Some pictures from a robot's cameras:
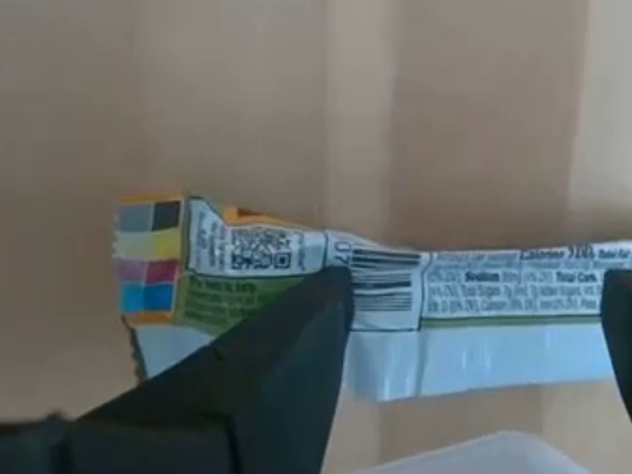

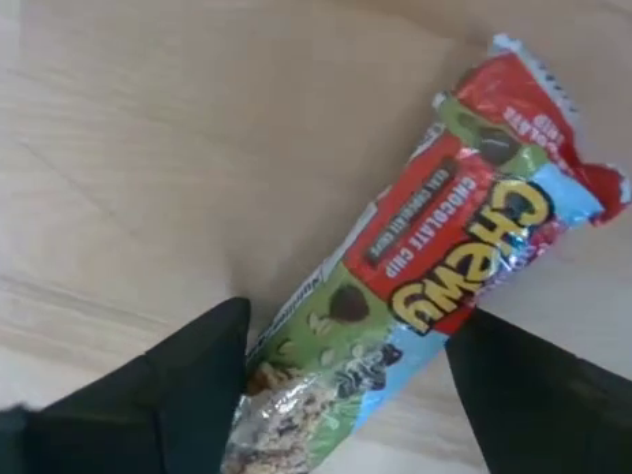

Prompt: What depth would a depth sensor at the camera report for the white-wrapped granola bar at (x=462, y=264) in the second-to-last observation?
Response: 11.6 cm

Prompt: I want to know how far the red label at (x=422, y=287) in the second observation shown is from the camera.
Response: 8.2 cm

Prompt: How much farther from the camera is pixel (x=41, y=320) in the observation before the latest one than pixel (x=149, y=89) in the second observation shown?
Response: 3.0 cm

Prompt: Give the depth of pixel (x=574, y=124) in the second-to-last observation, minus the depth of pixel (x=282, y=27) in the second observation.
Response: 5.7 cm

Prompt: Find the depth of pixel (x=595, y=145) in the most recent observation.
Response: 8.4 cm

